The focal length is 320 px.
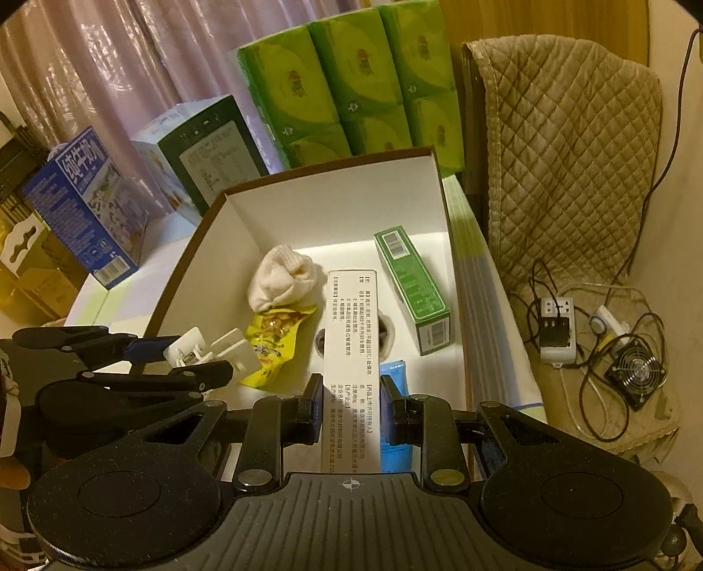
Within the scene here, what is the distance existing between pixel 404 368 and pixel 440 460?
0.749 ft

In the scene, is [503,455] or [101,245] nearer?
[503,455]

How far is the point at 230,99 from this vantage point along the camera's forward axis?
0.368 meters

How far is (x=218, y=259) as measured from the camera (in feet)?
1.131

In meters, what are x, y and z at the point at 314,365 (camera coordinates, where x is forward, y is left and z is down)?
(0.318, 0.036, 0.060)

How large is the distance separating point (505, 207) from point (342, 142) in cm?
31.5

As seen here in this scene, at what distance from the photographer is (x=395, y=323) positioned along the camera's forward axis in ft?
1.064

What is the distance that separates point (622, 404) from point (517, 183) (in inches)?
18.28

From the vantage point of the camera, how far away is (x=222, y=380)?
0.679 feet

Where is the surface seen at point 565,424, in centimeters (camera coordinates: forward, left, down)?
(47.6, -38.9, 21.8)

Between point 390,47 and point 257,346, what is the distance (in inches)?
14.64

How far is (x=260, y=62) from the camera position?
10.71 inches

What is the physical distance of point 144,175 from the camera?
1391mm

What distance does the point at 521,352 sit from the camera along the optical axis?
10.62 inches

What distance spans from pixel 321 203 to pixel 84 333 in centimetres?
27.8

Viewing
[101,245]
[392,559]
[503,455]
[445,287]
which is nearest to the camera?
[392,559]

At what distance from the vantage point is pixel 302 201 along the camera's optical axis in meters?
0.362

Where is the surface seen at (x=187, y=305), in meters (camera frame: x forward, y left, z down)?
(0.291, 0.158, 0.001)

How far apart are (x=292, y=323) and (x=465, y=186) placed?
0.392 metres

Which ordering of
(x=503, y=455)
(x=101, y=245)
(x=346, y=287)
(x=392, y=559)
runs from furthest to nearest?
(x=101, y=245) > (x=346, y=287) > (x=503, y=455) > (x=392, y=559)

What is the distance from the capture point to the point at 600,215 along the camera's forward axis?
50.7 centimetres

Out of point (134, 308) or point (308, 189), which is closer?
point (308, 189)

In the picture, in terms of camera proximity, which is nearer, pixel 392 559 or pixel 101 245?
pixel 392 559
